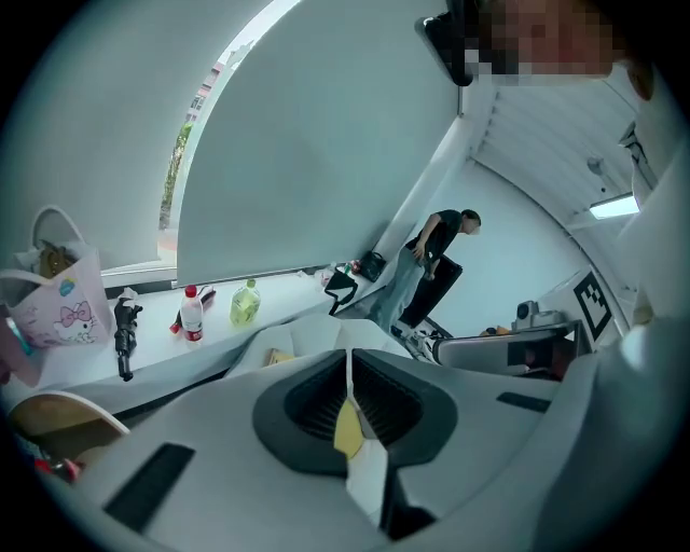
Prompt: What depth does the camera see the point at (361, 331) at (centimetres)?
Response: ~76.1 cm

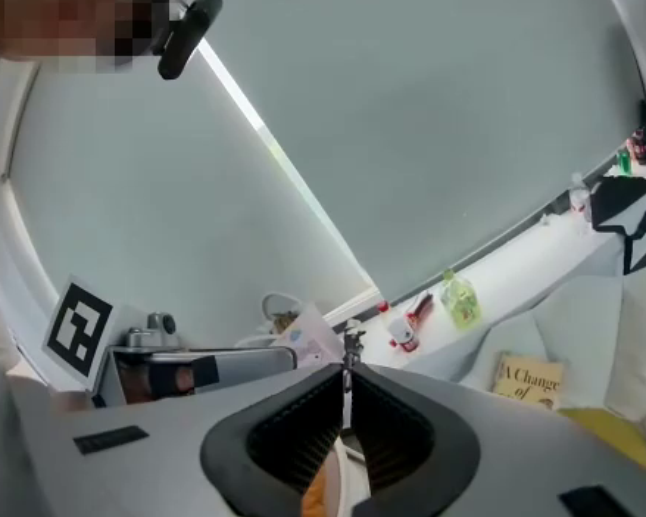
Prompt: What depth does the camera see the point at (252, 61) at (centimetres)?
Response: ~49.1 cm

